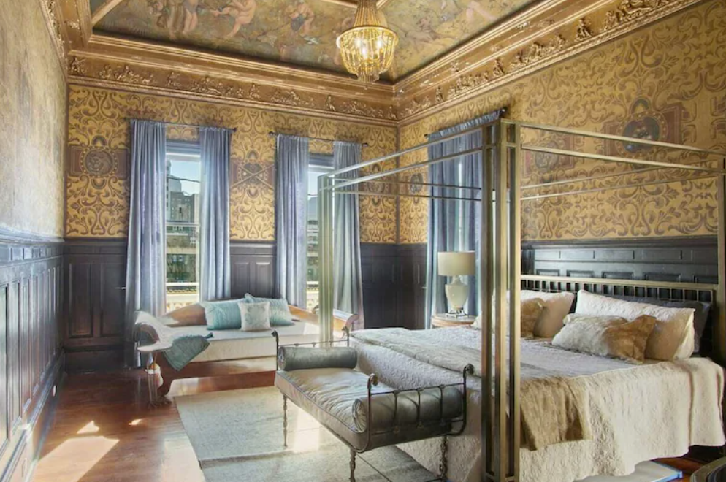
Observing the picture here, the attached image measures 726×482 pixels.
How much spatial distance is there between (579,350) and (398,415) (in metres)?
1.85

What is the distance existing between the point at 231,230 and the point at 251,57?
2293 millimetres

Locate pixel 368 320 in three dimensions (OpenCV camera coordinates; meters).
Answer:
(0.06, 1.17, 7.60)

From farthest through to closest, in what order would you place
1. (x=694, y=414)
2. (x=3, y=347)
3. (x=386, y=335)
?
(x=386, y=335) → (x=694, y=414) → (x=3, y=347)

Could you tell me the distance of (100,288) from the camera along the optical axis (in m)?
6.02

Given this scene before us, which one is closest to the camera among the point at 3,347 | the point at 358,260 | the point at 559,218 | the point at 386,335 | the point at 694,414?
the point at 3,347

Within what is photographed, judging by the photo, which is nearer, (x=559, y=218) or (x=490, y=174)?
(x=490, y=174)

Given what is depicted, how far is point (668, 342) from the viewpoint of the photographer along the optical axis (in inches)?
147

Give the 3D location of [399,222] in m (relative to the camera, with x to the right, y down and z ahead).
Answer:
(0.52, -0.28, 7.91)

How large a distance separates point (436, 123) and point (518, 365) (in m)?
4.89

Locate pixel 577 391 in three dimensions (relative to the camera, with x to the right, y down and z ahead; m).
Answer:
(1.21, 0.86, 3.09)

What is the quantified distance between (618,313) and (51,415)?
15.4 feet

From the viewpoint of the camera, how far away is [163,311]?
618 centimetres

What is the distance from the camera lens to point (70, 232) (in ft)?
19.2

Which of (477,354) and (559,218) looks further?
(559,218)

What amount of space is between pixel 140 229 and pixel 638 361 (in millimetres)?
5221

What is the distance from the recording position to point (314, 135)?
731cm

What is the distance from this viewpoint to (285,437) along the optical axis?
3842 millimetres

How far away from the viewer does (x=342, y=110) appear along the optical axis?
24.5 ft

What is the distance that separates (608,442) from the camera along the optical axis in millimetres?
3170

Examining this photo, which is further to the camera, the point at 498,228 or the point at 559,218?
the point at 559,218

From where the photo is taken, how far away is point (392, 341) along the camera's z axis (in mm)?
4166

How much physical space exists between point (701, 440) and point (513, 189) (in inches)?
88.4
